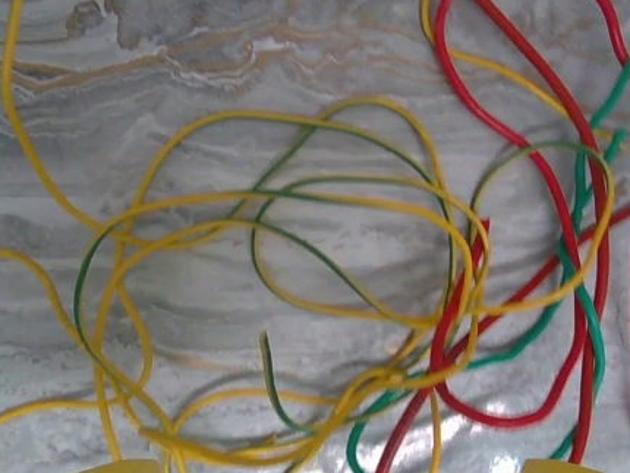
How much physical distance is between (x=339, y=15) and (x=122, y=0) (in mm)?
56

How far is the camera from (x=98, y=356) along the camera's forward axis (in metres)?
0.15

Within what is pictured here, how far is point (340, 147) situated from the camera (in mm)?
161

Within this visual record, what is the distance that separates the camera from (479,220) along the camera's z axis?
0.551 ft

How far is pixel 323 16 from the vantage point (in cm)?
16.0

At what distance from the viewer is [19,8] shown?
143mm

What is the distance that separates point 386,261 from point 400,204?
17 millimetres

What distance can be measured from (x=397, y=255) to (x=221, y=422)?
0.07 m

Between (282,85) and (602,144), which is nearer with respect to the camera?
(282,85)

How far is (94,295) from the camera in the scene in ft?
0.48

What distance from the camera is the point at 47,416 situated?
14.5 centimetres

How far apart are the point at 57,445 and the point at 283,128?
102 millimetres

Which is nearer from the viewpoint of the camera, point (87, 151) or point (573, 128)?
point (87, 151)

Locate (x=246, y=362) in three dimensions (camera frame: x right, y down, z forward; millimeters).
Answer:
(-19, 35, 156)

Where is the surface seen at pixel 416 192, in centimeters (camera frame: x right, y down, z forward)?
(3.0, -1.3, 16.7)

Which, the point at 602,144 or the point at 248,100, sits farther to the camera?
the point at 602,144

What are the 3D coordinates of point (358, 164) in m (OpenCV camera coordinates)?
(0.012, -0.020, 0.163)

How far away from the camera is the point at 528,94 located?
175mm

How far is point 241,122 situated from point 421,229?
0.06 meters

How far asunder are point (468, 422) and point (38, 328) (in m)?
0.12

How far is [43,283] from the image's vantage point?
14.4cm
